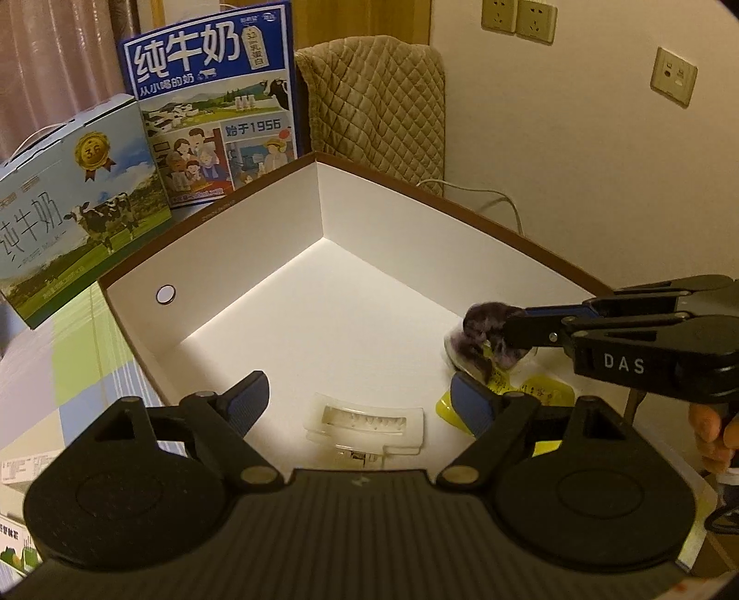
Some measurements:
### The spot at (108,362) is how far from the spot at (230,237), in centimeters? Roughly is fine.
~19 centimeters

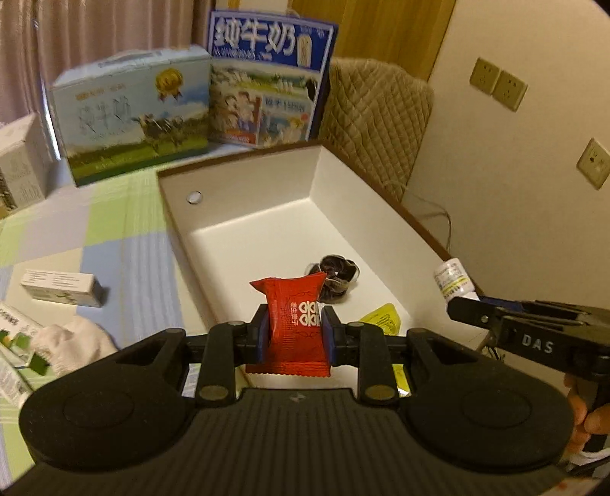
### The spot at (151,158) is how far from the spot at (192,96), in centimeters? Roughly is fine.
~14 centimeters

